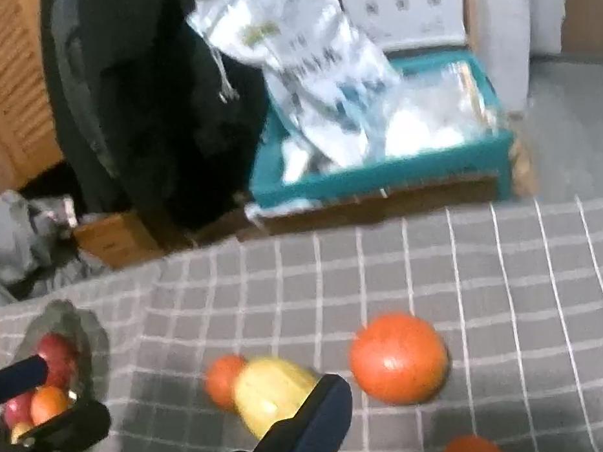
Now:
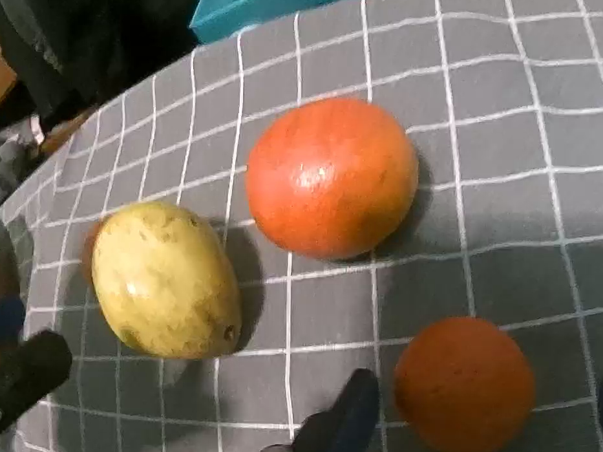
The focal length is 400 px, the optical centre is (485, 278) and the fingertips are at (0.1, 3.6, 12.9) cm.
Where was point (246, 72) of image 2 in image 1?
[323, 267]
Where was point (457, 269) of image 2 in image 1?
[467, 412]
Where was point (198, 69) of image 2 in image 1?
[283, 254]
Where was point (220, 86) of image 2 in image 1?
[303, 273]
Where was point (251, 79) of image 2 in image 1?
[327, 274]
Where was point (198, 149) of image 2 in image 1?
[289, 316]
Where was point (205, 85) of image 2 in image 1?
[289, 266]
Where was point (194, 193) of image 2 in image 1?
[289, 348]
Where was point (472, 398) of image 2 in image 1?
out of view
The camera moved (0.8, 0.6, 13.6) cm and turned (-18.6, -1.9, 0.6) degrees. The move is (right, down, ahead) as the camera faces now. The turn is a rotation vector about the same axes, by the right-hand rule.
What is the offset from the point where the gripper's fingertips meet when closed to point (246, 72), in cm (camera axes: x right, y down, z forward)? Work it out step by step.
Match in image 1: (323, 267)
Lens distortion: too large to triangulate
Estimated depth ≈ 18.1 cm
Right of the camera ≈ -14.0 cm
Down from the camera ≈ -12.1 cm
From the fingertips = (right, down, depth) - fingertips = (-14.0, -12.1, 18.1) - (0.1, 3.6, 12.9) = (-14.1, -15.7, 5.2) cm
Between the fingers? no
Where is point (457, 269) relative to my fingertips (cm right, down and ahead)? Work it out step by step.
Match in image 1: (467, 412)
Lens distortion: too large to triangulate
Estimated depth ≈ 16.0 cm
Right of the camera = (x - centre x) * depth / focal length = (457 - 485) * 16.0 / 400 = -1.1 cm
Down from the camera = (y - centre y) * depth / focal length = (269 - 278) * 16.0 / 400 = -0.4 cm
From the fingertips = (right, down, depth) - fingertips = (-1.1, -0.4, 16.0) - (0.1, 3.6, 12.9) = (-1.2, -4.0, 3.1) cm
Between the fingers? no
